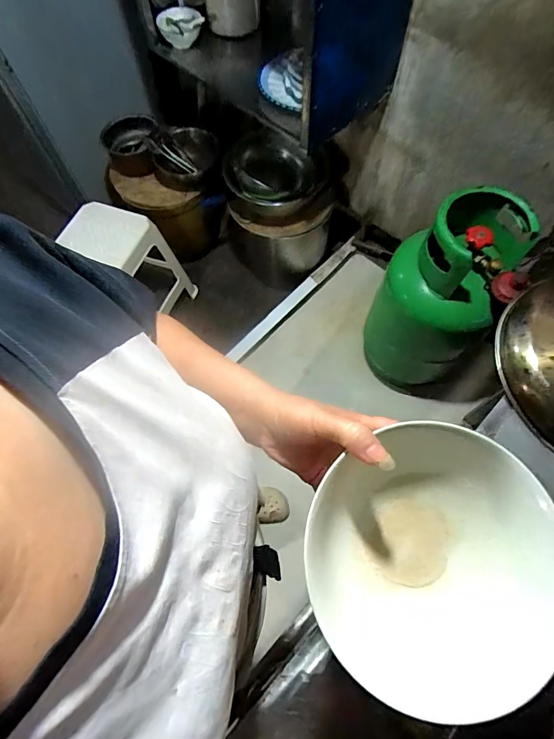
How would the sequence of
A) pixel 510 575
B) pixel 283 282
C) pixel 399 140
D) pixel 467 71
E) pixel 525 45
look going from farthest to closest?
pixel 283 282
pixel 399 140
pixel 467 71
pixel 525 45
pixel 510 575

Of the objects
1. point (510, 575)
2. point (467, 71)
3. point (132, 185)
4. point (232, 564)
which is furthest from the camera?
point (132, 185)

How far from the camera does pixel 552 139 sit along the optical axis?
0.971 meters

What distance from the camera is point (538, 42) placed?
2.864 feet

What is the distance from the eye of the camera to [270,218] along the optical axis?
4.496 ft

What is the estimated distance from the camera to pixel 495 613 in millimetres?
289

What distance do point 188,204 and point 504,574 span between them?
4.676 feet

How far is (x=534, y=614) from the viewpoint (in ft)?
0.918

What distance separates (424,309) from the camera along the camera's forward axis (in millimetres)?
1054

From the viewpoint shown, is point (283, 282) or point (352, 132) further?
point (283, 282)

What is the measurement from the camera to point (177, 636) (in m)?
0.225

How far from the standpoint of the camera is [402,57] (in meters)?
1.026

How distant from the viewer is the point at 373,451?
0.272 m

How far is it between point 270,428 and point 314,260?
1.379 metres

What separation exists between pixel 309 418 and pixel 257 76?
44.76 inches

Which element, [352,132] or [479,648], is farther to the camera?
[352,132]

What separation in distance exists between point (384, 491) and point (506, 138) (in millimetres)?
1130

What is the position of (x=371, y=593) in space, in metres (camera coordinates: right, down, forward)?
(0.072, 0.169, 0.306)

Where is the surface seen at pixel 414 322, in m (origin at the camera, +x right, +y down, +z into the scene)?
(0.384, -0.132, 1.118)

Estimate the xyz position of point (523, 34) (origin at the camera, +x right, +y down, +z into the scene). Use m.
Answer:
(0.544, -0.741, 0.881)

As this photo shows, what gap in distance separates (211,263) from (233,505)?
63.65 inches

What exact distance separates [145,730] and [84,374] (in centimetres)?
18.4
